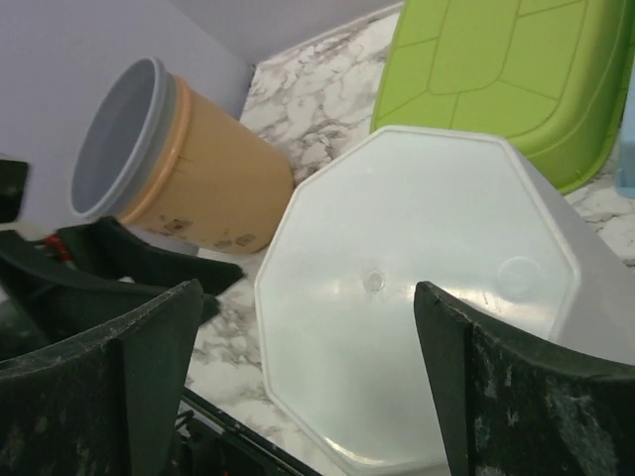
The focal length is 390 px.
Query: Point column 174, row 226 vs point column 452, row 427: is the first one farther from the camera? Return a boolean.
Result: True
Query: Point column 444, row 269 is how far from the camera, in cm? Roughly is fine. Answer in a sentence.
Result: It's roughly 16 cm from the lens.
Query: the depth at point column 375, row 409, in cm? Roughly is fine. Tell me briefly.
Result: 16 cm or so.
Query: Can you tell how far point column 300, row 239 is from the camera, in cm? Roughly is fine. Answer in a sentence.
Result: The depth is 21 cm.
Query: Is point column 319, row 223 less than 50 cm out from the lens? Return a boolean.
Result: True
